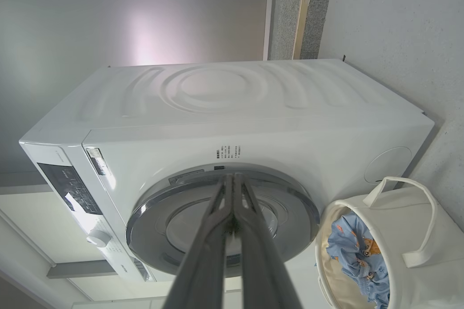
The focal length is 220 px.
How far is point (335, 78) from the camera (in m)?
0.607
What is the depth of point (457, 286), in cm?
34.1
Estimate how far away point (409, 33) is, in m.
0.506
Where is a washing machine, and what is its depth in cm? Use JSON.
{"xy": [294, 123], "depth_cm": 42.7}
